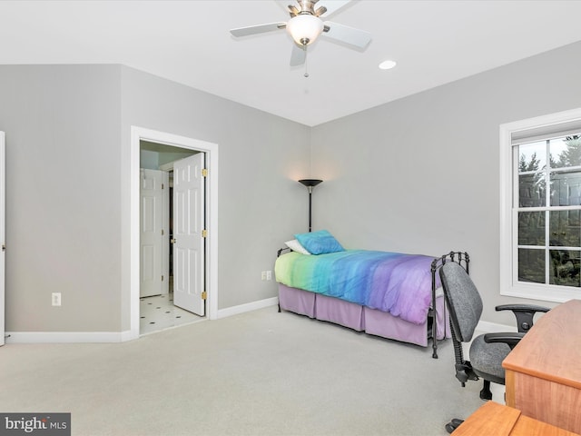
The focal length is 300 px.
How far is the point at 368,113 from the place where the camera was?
4.27 metres

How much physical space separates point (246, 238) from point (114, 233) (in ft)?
5.18

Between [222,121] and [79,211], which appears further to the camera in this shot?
[222,121]

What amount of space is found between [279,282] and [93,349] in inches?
84.2

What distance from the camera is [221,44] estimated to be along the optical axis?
272 centimetres

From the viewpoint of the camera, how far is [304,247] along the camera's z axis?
399 centimetres

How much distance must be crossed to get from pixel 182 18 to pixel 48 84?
1.73 m

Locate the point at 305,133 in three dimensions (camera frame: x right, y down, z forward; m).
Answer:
(0.24, -1.36, 4.94)

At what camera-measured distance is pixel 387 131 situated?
4.06 meters

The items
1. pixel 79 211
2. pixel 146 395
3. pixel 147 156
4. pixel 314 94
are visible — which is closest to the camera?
pixel 146 395

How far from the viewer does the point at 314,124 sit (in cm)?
494

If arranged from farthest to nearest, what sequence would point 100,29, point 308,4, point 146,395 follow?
point 100,29 > point 146,395 > point 308,4

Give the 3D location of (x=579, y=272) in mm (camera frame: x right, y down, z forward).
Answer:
(2691, 511, 2832)

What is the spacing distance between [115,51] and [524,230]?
4.38 m

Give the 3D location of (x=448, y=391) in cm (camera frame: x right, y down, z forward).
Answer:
(110, 120, 211)

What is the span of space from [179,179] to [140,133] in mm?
1151

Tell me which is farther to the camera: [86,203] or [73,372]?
[86,203]

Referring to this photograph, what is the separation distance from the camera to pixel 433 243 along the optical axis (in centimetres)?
362

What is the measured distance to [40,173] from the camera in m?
3.01

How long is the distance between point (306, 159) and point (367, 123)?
3.70 ft

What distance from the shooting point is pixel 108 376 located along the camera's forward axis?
7.59 feet

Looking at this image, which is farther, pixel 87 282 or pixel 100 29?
pixel 87 282

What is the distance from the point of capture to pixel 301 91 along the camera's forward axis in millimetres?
3686
